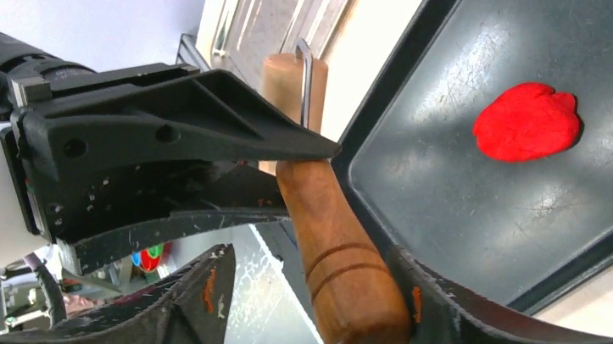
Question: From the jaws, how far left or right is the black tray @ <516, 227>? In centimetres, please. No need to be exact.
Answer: It comes to 16 cm to the right.

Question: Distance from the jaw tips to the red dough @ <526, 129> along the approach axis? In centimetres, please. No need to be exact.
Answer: The red dough @ <526, 129> is 13 cm ahead.

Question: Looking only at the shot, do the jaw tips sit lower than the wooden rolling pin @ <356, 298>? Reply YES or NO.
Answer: NO.

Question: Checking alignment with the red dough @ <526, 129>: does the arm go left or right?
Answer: It's right for the red dough @ <526, 129>.

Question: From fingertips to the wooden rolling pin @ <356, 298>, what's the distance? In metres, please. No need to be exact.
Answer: Approximately 0.05 m.

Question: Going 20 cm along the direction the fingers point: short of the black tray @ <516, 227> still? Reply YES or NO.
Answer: NO

